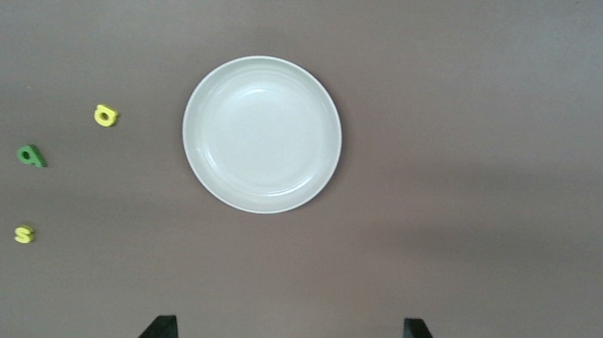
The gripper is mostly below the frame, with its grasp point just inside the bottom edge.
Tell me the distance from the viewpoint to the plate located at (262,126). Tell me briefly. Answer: 49.4 cm, roughly.
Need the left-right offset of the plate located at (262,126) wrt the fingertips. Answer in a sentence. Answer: It comes to 5.9 cm to the left.
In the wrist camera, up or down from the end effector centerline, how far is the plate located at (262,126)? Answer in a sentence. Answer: Go 10.0 cm up.
